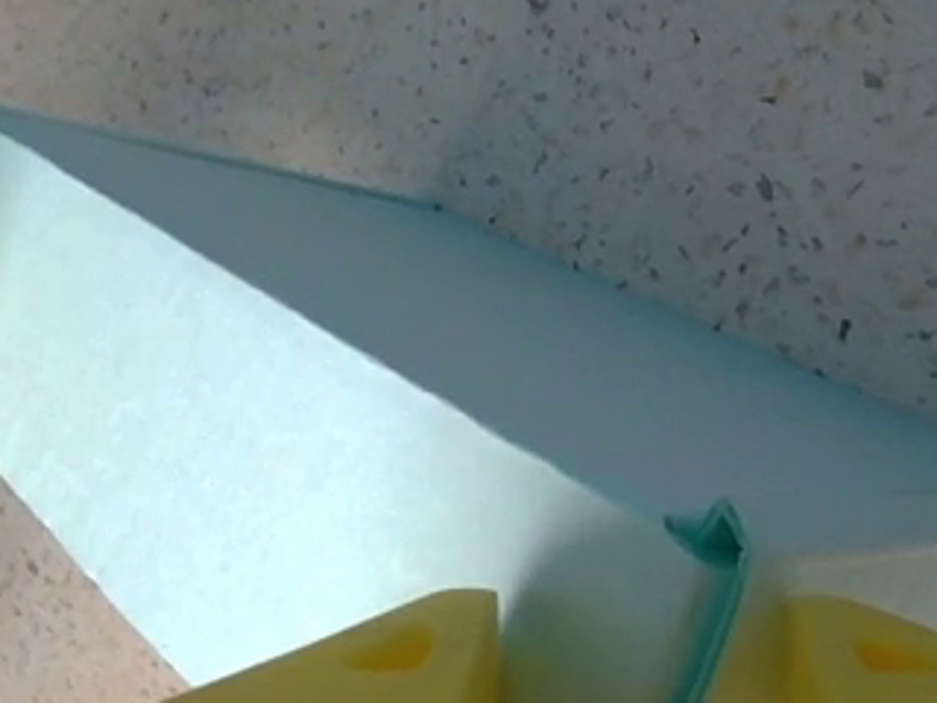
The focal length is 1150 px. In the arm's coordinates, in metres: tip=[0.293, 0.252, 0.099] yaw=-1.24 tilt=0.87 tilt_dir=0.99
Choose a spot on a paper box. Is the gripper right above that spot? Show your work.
Paper box: at (294, 405)
Going straight down, the gripper lands at: (645, 654)
Error right in the image ≈ -0.038 m
Error up in the image ≈ 0.021 m
Image right, in the arm's axes = (cos(yaw), sin(yaw)) = (cos(-1.24), sin(-1.24)) = (0.325, -0.946)
Image up, in the arm's axes = (-sin(yaw), cos(yaw)) = (0.946, 0.325)
Move = error right × image right + error up × image up = -0.038 × (0.325, -0.946) + 0.021 × (0.946, 0.325) = (0.008, 0.043) m
Goal = tip + move = (0.293, 0.252) + (0.008, 0.043) = (0.301, 0.295) m
Length of the move = √(0.008² + 0.043²) = 0.044 m
Lined up (within 0.02 m)? 0.044 ≥ 0.02, so no
